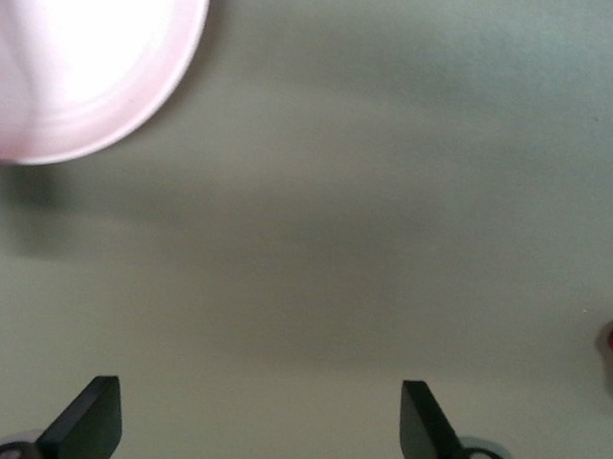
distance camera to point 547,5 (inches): 10.4
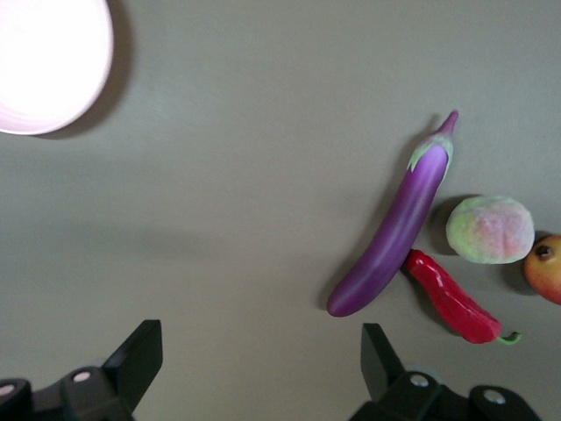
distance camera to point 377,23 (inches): 13.6
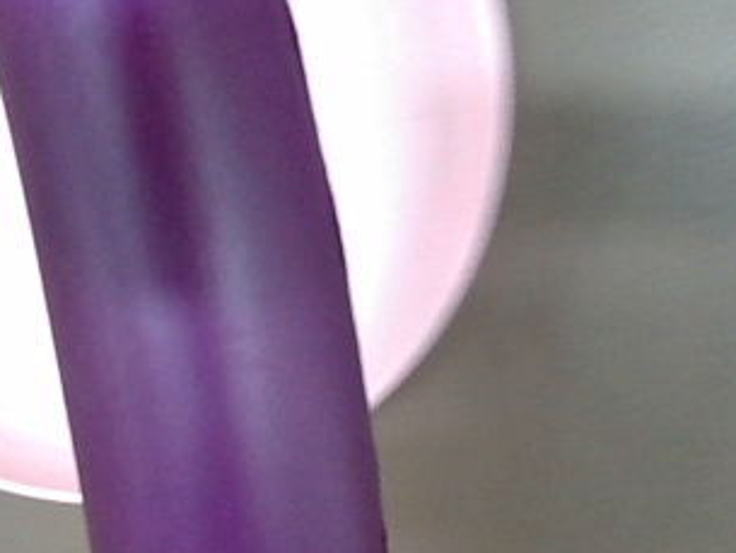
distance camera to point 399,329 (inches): 9.4
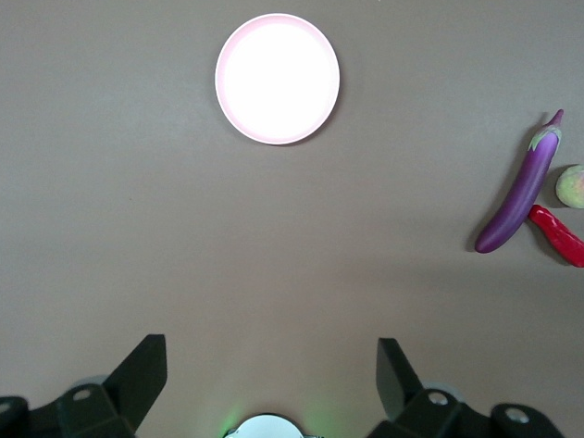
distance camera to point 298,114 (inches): 23.4
